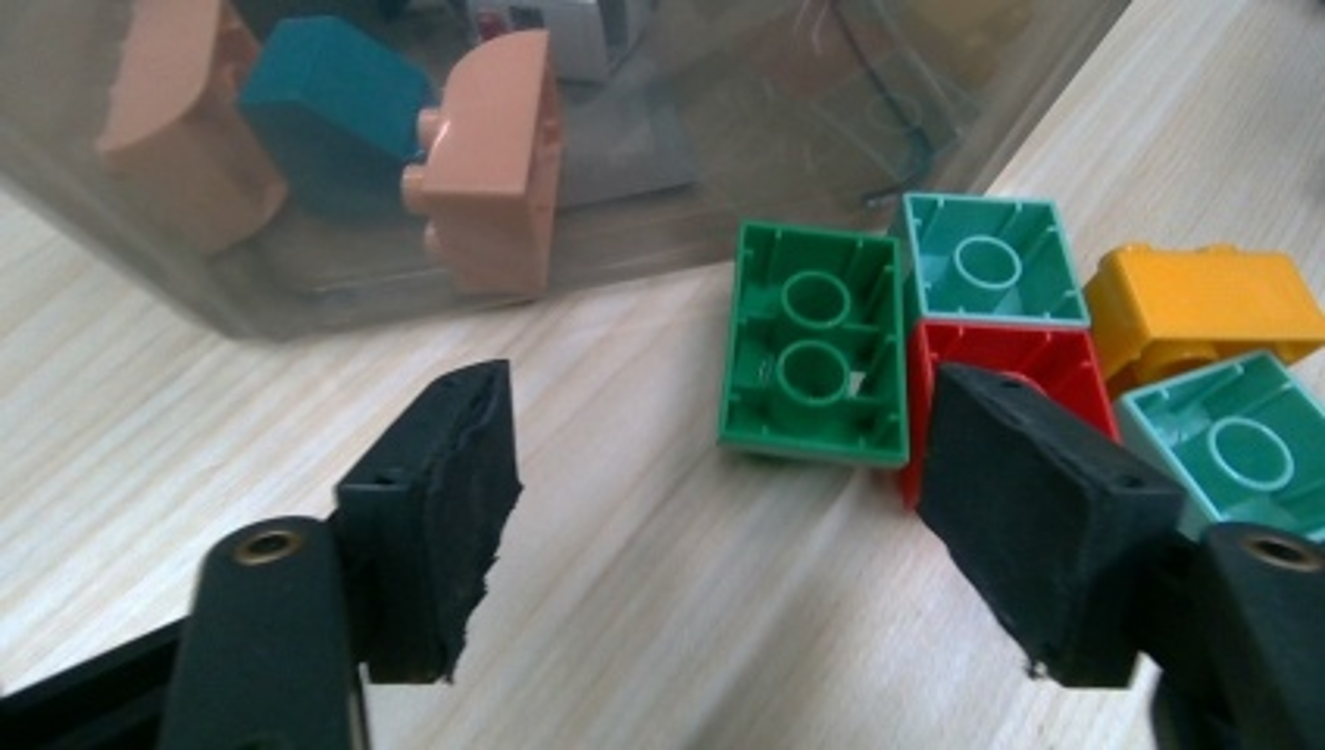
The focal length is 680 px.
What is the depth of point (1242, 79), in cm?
19.5
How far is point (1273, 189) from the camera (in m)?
0.175
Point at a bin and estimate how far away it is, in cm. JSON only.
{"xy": [657, 173], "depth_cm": 12.7}
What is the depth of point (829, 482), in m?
0.135
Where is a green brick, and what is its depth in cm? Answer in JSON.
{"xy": [814, 342], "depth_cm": 12.4}
